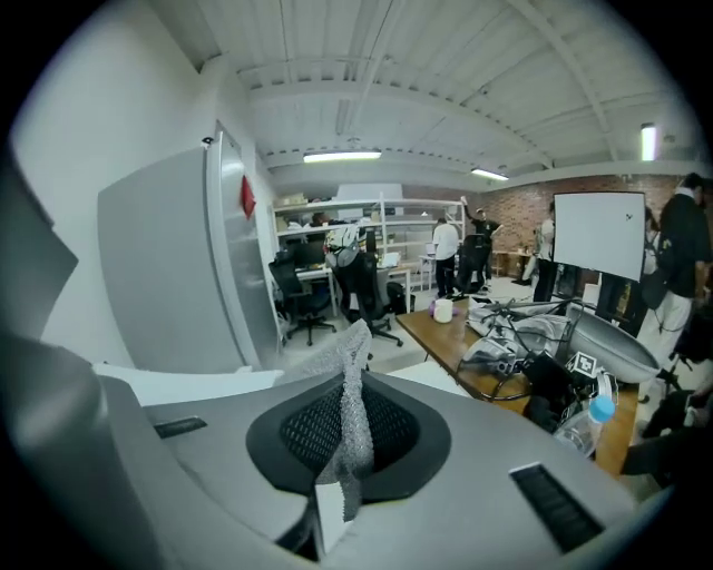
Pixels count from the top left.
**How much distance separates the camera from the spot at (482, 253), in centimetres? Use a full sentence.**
Measured from the camera, the spot at (482, 253) is 213.1 centimetres away.

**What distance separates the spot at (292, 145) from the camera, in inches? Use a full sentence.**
Looking through the camera, the spot at (292, 145) is about 101.3 inches away.

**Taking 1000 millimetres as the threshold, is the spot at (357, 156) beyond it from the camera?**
Yep

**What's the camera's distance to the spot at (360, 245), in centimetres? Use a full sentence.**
The spot at (360, 245) lies at roughly 147.0 centimetres from the camera.

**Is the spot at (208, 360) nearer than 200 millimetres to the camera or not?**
Nope

